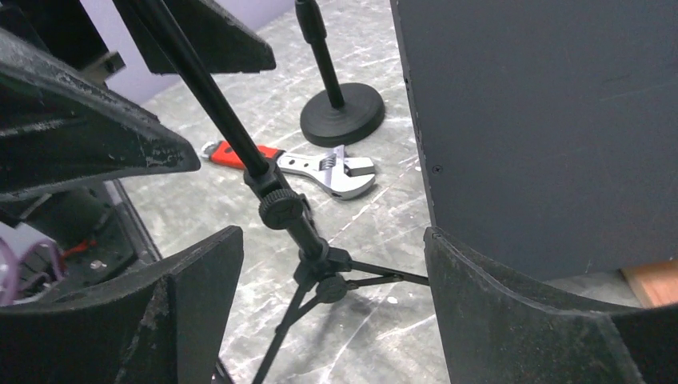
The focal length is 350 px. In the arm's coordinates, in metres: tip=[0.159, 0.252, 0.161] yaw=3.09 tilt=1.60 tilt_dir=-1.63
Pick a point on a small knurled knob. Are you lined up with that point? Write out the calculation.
Small knurled knob: at (281, 207)
Spot straight below the gripper: (393, 346)
Offset right in the image ≈ -0.026 m
Offset up in the image ≈ 0.021 m
Image right, in the arm's axes = (cos(yaw), sin(yaw)) = (cos(3.09), sin(3.09)) = (-0.999, 0.052)
Image up, in the arm's axes = (-sin(yaw), cos(yaw)) = (-0.052, -0.999)
Move = offset right · image right + offset up · image up = -0.026 · (-0.999, 0.052) + 0.021 · (-0.052, -0.999) = (0.025, -0.022) m
New position = tip + move = (0.159, 0.252) + (0.025, -0.022) = (0.184, 0.230) m
Distance to move = √(0.025² + (-0.022)²) = 0.033 m
Lined up (within 0.02 m)? 0.033 ≥ 0.02, so no
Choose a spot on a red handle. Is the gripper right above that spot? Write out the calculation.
Red handle: at (225, 158)
Spot straight below the gripper: (393, 346)
Offset right in the image ≈ -0.189 m
Offset up in the image ≈ 0.238 m
Image right, in the arm's axes = (cos(yaw), sin(yaw)) = (cos(3.09), sin(3.09)) = (-0.999, 0.052)
Image up, in the arm's axes = (-sin(yaw), cos(yaw)) = (-0.052, -0.999)
Move = offset right · image right + offset up · image up = -0.189 · (-0.999, 0.052) + 0.238 · (-0.052, -0.999) = (0.176, -0.248) m
New position = tip + move = (0.159, 0.252) + (0.176, -0.248) = (0.335, 0.004) m
Distance to move = √(0.176² + (-0.248)²) = 0.304 m
Lined up (within 0.02 m)? 0.304 ≥ 0.02, so no
